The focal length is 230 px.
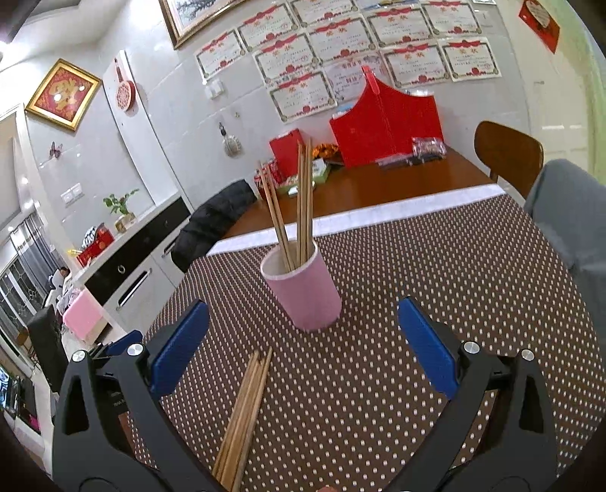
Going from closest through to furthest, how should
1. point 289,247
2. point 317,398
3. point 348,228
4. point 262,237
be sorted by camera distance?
point 317,398 → point 289,247 → point 348,228 → point 262,237

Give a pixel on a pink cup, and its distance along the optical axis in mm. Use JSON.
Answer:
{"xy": [303, 291], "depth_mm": 277}

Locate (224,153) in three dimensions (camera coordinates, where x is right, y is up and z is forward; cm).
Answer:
(-42.8, 43.3, 116.3)

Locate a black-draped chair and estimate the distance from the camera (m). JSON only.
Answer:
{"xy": [216, 223], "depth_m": 0.832}

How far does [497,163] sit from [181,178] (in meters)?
1.643

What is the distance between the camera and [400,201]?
504 mm

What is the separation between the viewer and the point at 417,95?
2.078 ft

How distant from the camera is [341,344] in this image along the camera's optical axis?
0.898 feet

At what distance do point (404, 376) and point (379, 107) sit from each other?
2.559 feet

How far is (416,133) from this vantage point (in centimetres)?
71.1

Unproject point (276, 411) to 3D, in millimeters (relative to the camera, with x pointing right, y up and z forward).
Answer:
(-33, -212, 218)

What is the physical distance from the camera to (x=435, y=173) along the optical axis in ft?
1.871

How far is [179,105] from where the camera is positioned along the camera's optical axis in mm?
1040

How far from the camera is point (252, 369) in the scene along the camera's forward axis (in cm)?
28.2

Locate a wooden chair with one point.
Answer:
(508, 155)

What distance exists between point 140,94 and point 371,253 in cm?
162.3

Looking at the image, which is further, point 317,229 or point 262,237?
point 262,237

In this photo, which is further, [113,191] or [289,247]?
[113,191]

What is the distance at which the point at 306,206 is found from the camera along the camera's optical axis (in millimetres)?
306

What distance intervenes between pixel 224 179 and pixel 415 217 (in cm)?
109.7
